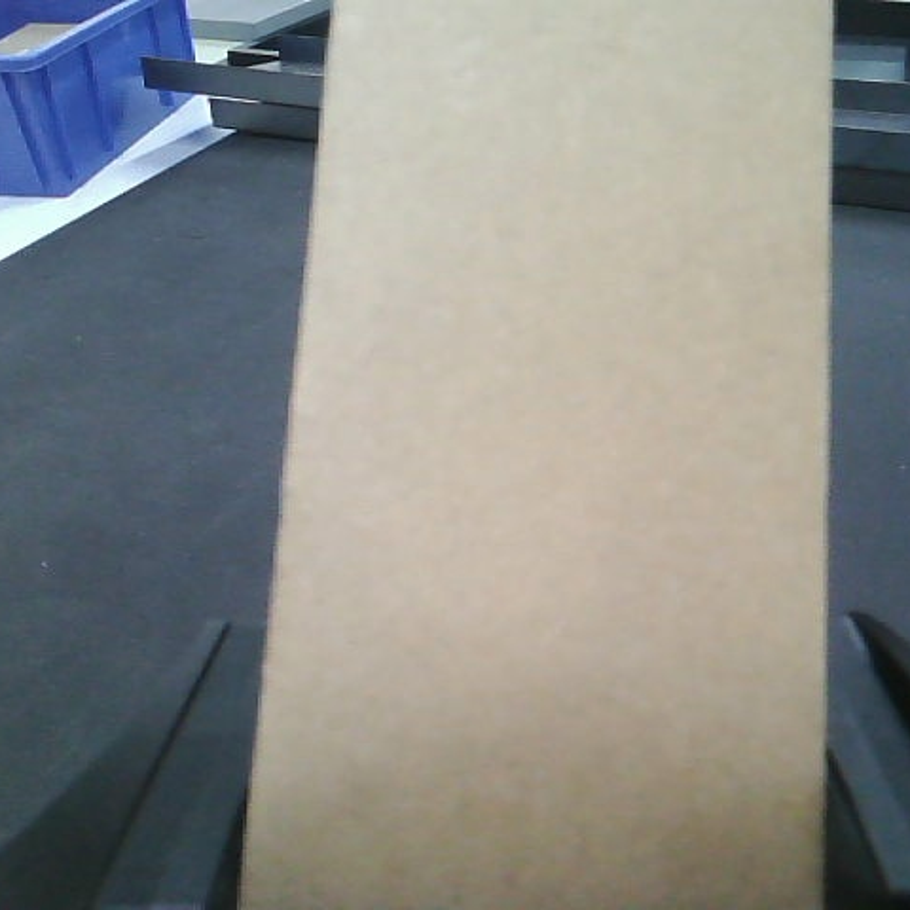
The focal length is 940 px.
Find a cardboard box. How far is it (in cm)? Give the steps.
Pixel: (545, 476)
Edge pixels: (286, 451), (827, 458)
Size in the image = √((827 − 286)² + (458 − 451)²) = 541 px
Real size ≈ 5.1 cm
Depth = focal length × real size / size in the image = 940 × 5.1 / 541 = 8.9 cm
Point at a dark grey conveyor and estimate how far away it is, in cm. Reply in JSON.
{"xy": [91, 419], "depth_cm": 71.1}
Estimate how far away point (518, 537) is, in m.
0.088
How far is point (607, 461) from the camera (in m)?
0.089
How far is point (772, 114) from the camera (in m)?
0.096
